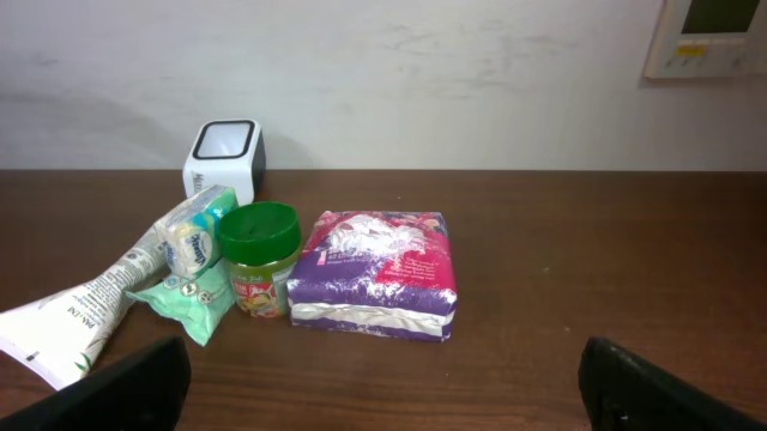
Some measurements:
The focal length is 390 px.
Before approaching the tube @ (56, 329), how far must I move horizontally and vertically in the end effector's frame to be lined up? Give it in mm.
234 millimeters left / 120 millimeters down
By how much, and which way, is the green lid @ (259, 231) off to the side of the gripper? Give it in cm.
9.7 centimeters left
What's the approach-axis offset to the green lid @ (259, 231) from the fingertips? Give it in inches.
about 8.0 inches
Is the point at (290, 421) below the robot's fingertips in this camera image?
yes
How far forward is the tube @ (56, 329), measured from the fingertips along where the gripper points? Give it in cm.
about 14.4 centimeters
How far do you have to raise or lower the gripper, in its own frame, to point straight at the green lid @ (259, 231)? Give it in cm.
7.0 centimeters down
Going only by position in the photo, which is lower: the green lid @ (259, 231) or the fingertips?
the fingertips
